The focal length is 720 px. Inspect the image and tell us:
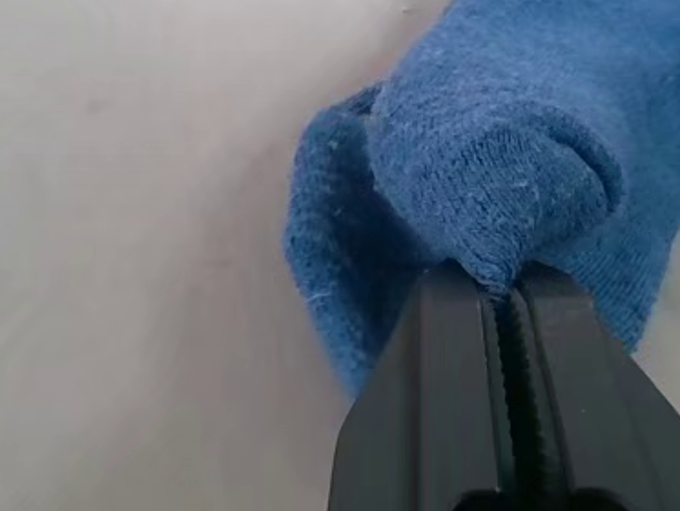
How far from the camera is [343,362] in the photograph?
0.110 metres

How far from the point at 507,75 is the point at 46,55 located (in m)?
0.080

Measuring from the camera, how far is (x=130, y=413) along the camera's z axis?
0.104 m

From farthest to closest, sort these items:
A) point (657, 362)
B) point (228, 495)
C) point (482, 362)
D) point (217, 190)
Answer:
1. point (657, 362)
2. point (217, 190)
3. point (228, 495)
4. point (482, 362)

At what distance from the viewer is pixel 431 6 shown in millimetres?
200

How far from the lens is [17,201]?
0.113 m

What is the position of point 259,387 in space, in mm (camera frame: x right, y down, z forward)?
(-12, 21, 115)

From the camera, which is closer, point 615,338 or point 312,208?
point 615,338

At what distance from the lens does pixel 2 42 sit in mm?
127

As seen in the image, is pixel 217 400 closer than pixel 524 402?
No

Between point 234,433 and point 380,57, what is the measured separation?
0.103 m

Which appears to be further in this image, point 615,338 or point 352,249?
point 352,249

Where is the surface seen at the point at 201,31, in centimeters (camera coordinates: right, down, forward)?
(-2.8, -4.6, 15.0)

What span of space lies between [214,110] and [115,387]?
5.9cm

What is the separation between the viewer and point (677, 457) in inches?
2.42

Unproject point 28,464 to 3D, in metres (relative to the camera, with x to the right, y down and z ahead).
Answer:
(-0.039, 0.026, 0.095)

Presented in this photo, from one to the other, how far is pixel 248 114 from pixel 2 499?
8.1 centimetres

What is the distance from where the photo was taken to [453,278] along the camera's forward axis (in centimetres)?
8.9

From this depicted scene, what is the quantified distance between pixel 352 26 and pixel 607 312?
95 mm

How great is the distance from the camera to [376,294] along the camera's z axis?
0.368 ft

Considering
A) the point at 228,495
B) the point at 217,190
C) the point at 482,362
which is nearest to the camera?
the point at 482,362

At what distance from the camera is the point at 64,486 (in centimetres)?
9.6

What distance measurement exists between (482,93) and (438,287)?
3.4 cm
